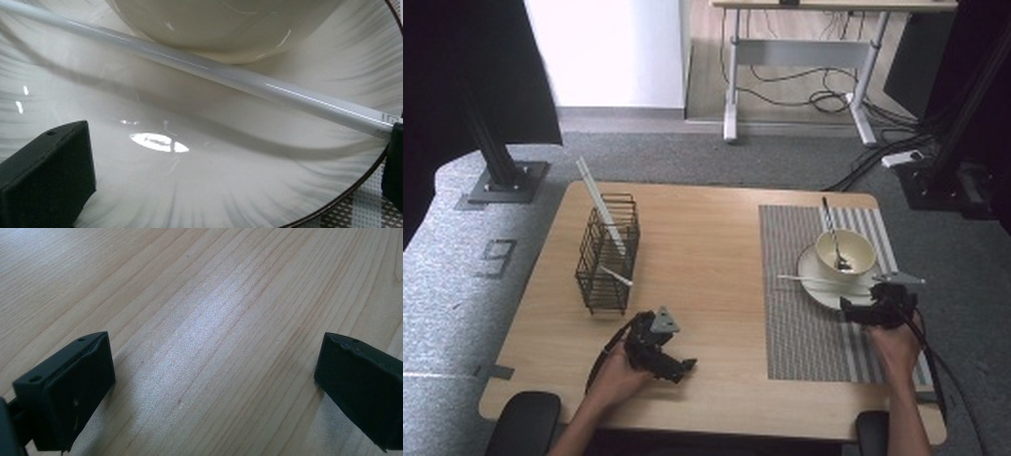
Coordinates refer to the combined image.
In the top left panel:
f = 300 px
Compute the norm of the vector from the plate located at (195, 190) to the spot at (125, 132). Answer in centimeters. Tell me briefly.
They're about 3.9 cm apart.

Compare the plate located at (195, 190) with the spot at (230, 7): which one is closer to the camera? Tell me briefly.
Closer: the spot at (230, 7)

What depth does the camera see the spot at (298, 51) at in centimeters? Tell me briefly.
14.5 cm or so.

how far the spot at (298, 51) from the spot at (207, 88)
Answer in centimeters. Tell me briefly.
Roughly 5.0 cm in a straight line.

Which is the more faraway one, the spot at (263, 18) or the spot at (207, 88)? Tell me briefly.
I'd go with the spot at (207, 88).

